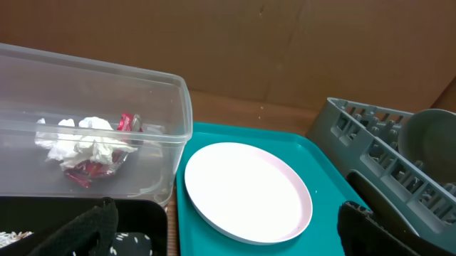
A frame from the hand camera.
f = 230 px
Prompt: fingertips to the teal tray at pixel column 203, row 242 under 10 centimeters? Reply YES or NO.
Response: NO

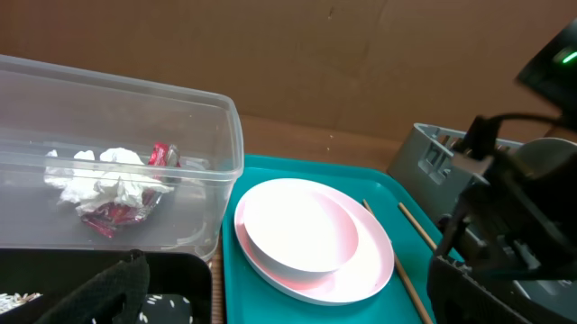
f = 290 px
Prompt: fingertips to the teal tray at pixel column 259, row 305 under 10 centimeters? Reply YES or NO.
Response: NO

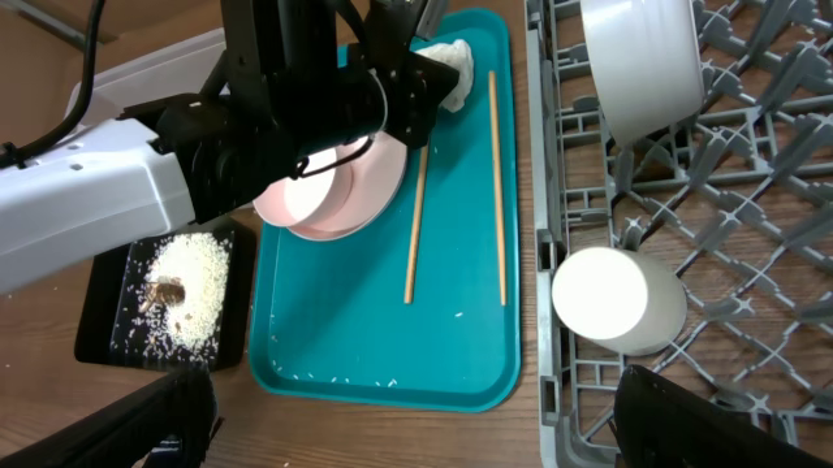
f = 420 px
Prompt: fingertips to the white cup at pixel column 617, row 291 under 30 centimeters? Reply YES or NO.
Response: YES

